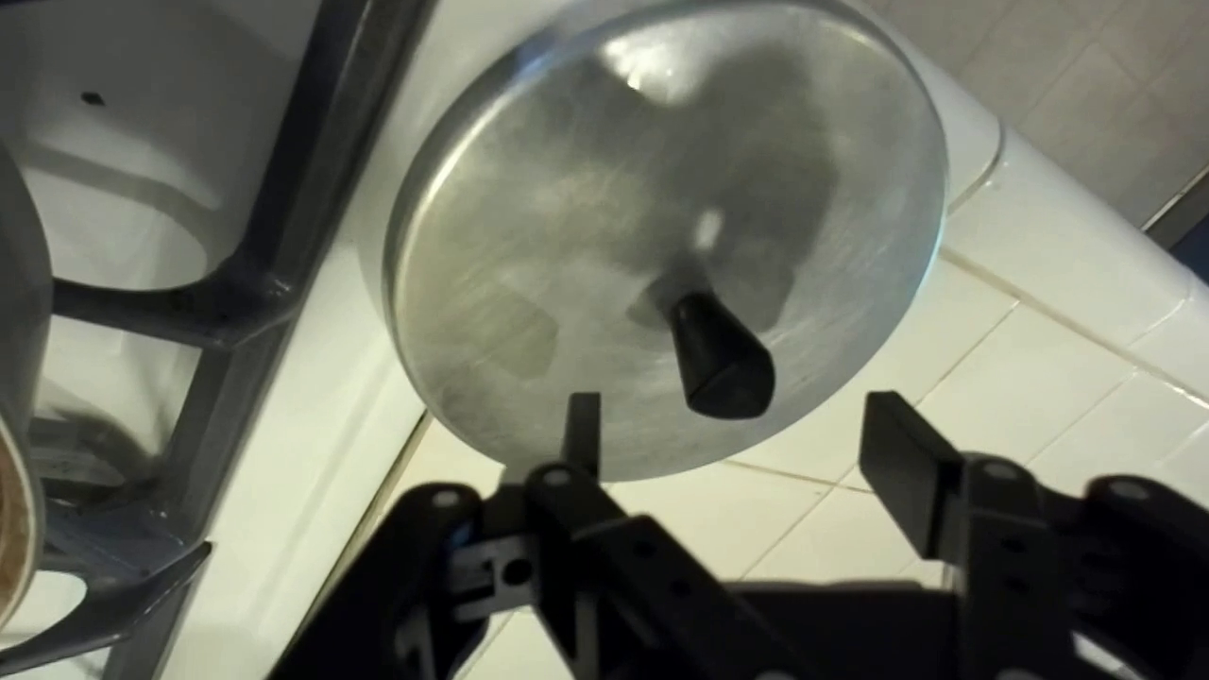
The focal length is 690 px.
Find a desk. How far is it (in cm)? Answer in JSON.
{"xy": [1076, 377], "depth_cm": 32.1}
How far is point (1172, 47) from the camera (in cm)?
138.8
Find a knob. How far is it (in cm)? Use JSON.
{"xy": [722, 363], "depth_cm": 16.5}
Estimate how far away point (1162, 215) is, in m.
1.710
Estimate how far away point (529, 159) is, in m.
0.152
